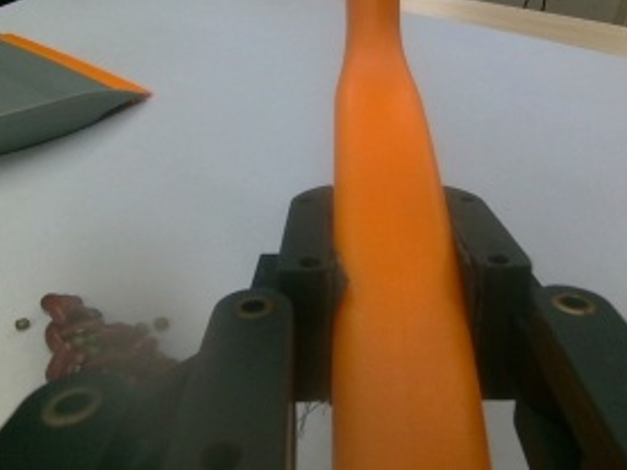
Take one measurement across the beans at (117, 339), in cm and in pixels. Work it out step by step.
Actual span ~ 4.2 cm
Edge pixels: (46, 336), (157, 342)
Apparent span = sqrt((157 - 46)**2 + (342 - 336)**2) = 111 px
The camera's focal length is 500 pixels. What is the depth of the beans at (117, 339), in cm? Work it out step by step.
Depth = focal length * actual span / apparent span = 500 * 4.2 / 111 = 18.9 cm
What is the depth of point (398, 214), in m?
0.088
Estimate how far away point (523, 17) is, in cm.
43.1
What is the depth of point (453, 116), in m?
0.285
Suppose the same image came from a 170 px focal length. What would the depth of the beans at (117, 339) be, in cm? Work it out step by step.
Depth = focal length * actual span / apparent span = 170 * 4.2 / 111 = 6.4 cm
